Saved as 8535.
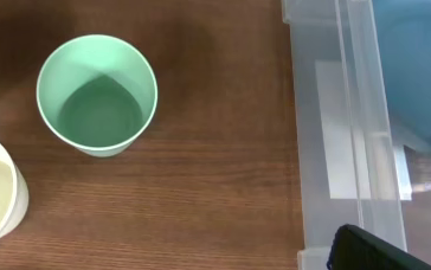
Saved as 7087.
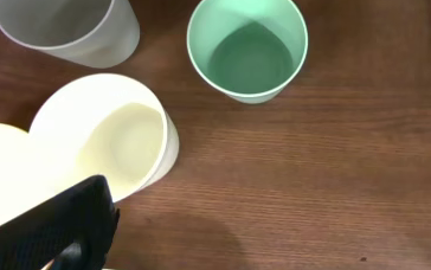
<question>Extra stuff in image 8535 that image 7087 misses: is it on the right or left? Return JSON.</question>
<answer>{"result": "right"}</answer>
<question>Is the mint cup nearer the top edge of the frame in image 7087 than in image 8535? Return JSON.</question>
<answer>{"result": "yes"}</answer>
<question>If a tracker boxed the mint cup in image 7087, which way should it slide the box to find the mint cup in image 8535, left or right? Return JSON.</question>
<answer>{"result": "left"}</answer>
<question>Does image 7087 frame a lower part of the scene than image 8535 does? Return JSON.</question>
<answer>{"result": "yes"}</answer>
